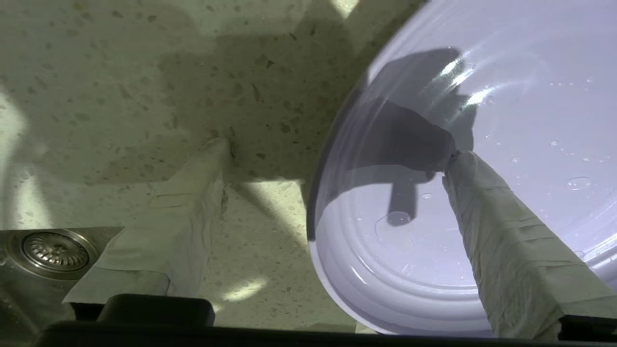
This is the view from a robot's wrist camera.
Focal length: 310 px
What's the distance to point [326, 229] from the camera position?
about 13.3 centimeters
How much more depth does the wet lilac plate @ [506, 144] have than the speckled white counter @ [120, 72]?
about 2.6 centimeters
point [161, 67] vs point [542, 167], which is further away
point [542, 167]
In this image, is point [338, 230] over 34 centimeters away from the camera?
nope
